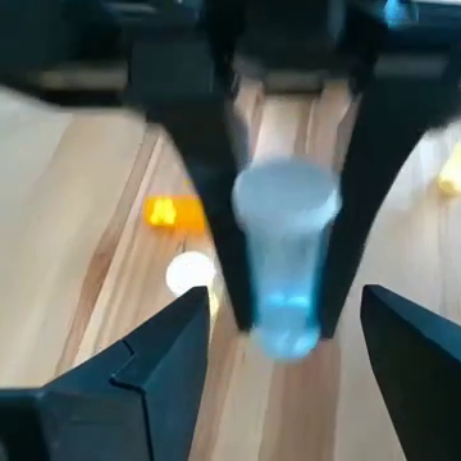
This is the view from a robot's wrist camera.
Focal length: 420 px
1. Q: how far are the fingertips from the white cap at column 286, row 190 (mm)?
That's about 30 mm.
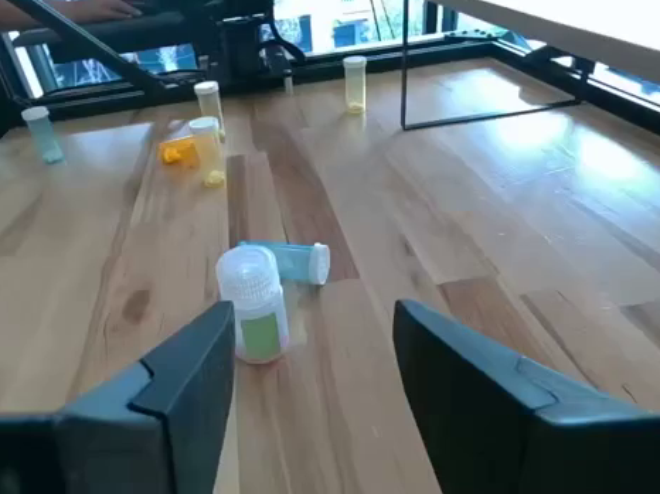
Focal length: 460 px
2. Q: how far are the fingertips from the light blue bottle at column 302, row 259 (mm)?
That's about 193 mm.
